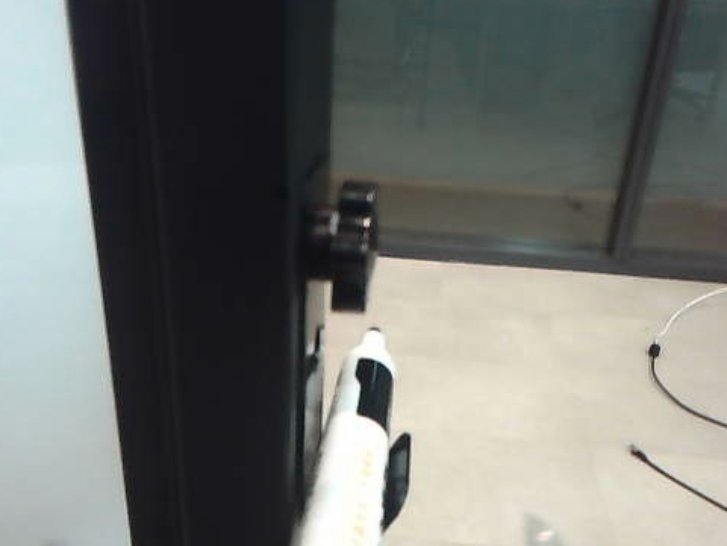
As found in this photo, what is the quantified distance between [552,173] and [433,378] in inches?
33.50

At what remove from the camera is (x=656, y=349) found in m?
1.816

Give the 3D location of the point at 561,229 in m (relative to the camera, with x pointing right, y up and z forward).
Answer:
(0.633, 0.138, 2.214)

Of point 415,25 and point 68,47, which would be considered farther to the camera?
point 415,25

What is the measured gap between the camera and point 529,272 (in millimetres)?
2227

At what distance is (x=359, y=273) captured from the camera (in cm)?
11.3

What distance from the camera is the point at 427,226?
223.0cm

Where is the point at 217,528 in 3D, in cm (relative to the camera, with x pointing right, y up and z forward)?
(-2.7, -4.7, 12.5)

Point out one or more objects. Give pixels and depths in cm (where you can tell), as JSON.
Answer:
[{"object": "glass wall", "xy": [521, 84]}, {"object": "small black clip", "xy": [396, 480], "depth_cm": 13.4}, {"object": "black knob", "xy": [352, 243], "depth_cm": 11.1}, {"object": "pen", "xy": [352, 495], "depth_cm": 12.5}]

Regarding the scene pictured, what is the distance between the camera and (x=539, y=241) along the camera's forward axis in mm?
2234

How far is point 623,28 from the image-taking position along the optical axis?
1946 mm

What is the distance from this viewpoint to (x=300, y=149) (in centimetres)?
9.9

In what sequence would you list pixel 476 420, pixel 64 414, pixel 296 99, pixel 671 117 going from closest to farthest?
pixel 296 99, pixel 64 414, pixel 476 420, pixel 671 117

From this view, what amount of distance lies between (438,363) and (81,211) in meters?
1.627

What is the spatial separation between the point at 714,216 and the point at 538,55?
0.760 metres

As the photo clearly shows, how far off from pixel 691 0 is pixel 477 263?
94.3 cm

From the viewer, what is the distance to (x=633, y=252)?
221.8 centimetres

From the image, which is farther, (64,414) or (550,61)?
(550,61)
